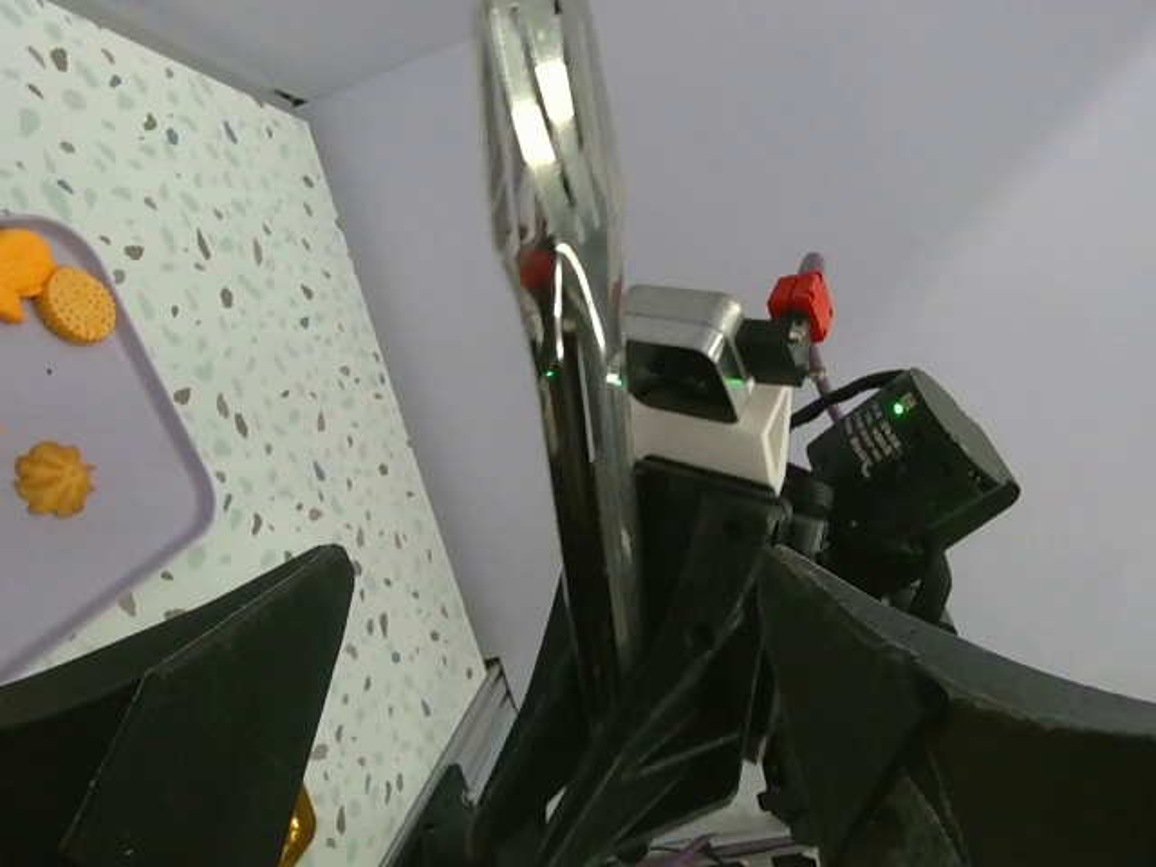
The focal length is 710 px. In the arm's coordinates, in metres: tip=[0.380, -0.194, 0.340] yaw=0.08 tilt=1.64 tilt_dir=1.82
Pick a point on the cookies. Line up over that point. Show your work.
Cookies: at (78, 304)
Going straight down, the gripper lands: left of the image
Error right in the image: about -0.022 m, after correcting for the viewing angle (in raw pixels, the point is right of the landing spot)
Error up in the image: about 0.291 m
Image right, in the arm's axes = (cos(yaw), sin(yaw)) = (cos(0.08), sin(0.08)) = (0.997, 0.080)
Image up, in the arm's axes = (-sin(yaw), cos(yaw)) = (-0.080, 0.997)
Move = error right * image right + error up * image up = -0.022 * (0.997, 0.080) + 0.291 * (-0.080, 0.997) = (-0.045, 0.288) m
Target = tip + move = (0.380, -0.194) + (-0.045, 0.288) = (0.335, 0.094) m
Distance to move = sqrt((-0.045)^2 + 0.288^2) = 0.291 m
Lined up to begin with (within 0.02 m)? 0.291 >= 0.02, so no
